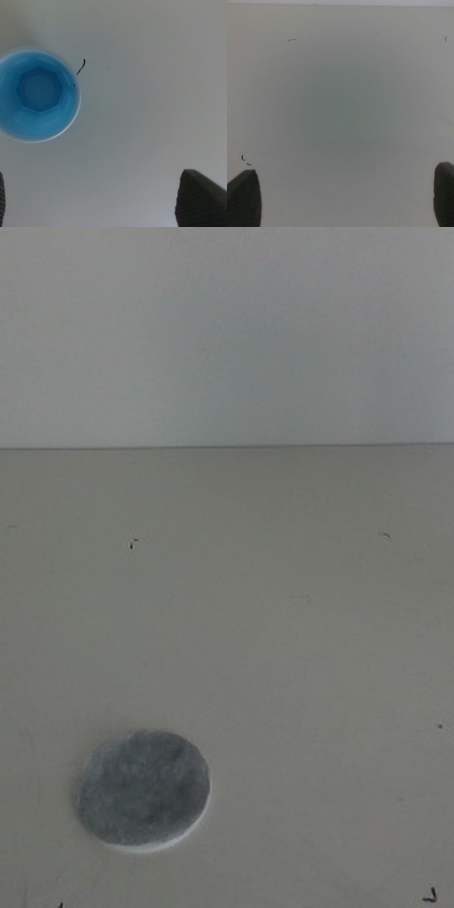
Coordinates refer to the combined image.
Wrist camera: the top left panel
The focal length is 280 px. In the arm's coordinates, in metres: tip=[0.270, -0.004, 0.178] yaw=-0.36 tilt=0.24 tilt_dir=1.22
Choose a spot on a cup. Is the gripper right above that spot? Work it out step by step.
Cup: pixel (32, 94)
Spot straight below the gripper: (83, 122)
Gap right in the picture: about -0.052 m
Gap up in the picture: about 0.030 m
Picture right, in the arm's axes = (cos(yaw), sin(yaw)) = (cos(-0.36), sin(-0.36)) = (0.936, -0.352)
Picture up, in the arm's axes = (-sin(yaw), cos(yaw)) = (0.352, 0.936)
Move = gap right * picture right + gap up * picture up = -0.052 * (0.936, -0.352) + 0.030 * (0.352, 0.936) = (-0.038, 0.046) m
Goal = tip + move = (0.270, -0.004) + (-0.038, 0.046) = (0.232, 0.042) m
Distance to move = sqrt((-0.038)^2 + 0.046^2) = 0.060 m
Lined up (within 0.02 m)? 0.060 >= 0.02, so no
